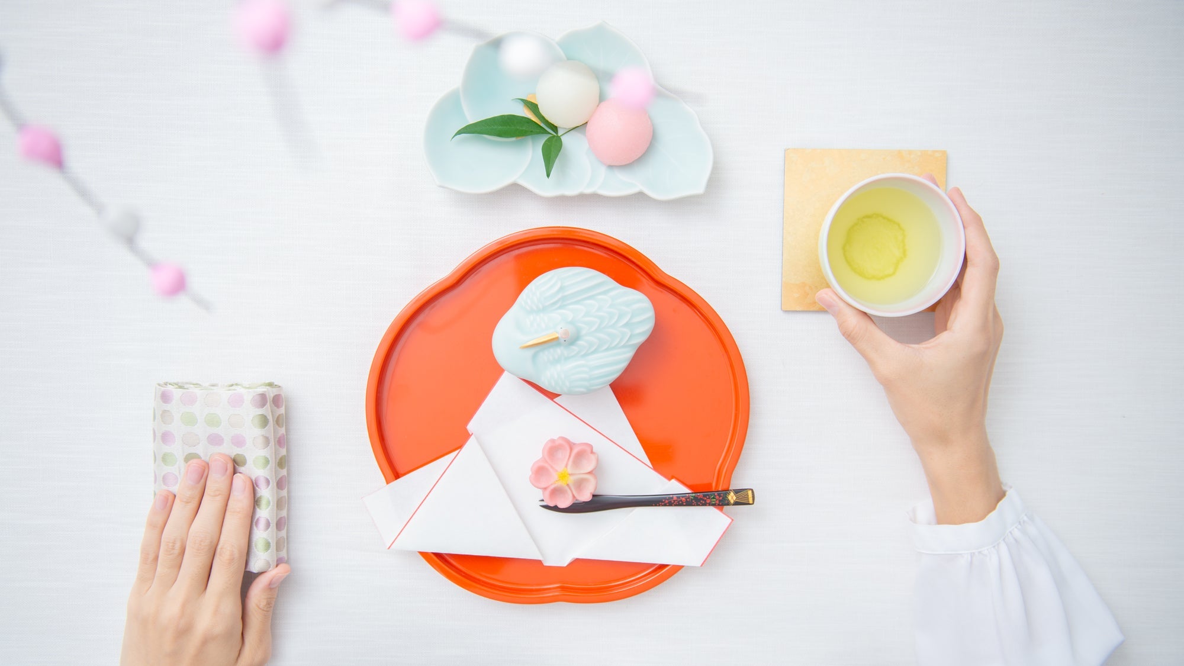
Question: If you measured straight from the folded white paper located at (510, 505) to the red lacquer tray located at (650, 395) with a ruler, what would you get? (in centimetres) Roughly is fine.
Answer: 11 centimeters

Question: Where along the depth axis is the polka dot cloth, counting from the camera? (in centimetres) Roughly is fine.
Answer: 45 centimeters

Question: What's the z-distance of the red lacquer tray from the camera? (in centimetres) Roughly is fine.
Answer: 46 centimeters

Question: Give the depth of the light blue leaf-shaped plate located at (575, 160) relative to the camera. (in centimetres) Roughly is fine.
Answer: 45 centimeters

